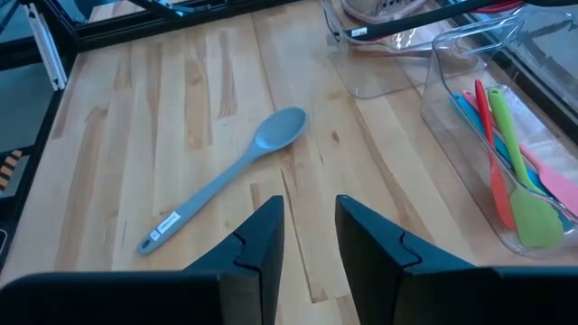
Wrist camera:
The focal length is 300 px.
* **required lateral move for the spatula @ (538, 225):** right
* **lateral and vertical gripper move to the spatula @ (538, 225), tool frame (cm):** 25.0 right, 11.3 down
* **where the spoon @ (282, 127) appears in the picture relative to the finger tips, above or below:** above
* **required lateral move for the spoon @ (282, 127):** left
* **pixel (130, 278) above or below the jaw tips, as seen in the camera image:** below
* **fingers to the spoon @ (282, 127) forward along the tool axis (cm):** 30.7
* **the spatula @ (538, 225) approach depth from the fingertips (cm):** 16.3
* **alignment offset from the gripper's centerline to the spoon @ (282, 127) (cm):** 1.8 left, 4.7 down
